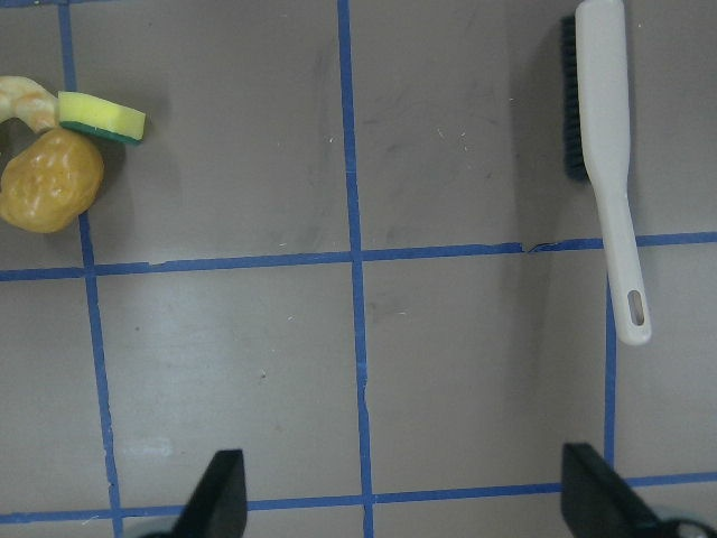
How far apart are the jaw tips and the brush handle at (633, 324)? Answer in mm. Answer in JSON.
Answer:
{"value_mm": 312}
